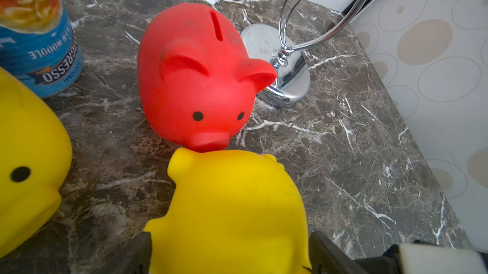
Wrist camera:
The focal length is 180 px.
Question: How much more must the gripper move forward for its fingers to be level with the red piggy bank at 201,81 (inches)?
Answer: 2.4 in along the approach axis.

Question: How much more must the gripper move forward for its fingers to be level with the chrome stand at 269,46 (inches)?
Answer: 10.5 in along the approach axis.

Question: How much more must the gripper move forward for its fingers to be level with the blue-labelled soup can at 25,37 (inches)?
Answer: 2.7 in along the approach axis.

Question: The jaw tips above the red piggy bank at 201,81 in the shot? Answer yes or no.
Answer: No.

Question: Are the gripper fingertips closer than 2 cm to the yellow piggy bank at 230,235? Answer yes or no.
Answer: yes

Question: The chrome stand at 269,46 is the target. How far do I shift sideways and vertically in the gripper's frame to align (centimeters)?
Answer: Aligning the claw with the chrome stand at 269,46 in the end effector's frame takes 6.7 cm to the right and 8.4 cm up.

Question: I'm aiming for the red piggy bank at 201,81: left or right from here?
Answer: Left, as far as I can tell.

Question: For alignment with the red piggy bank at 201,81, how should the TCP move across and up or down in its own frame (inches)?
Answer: Shift 0.7 in to the left and 2.6 in up.

